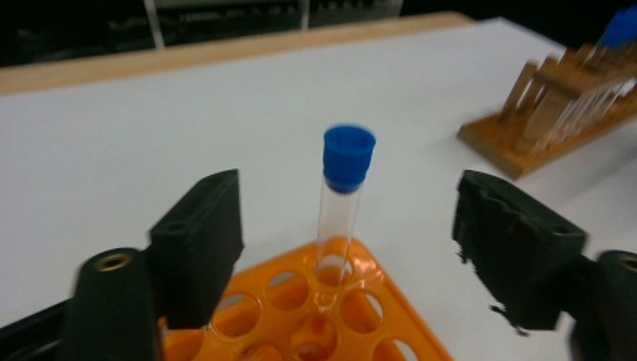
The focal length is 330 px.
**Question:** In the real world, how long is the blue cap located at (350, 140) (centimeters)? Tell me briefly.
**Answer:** 2.3 cm or so.

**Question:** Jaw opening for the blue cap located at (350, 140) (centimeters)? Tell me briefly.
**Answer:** About 1.5 cm.

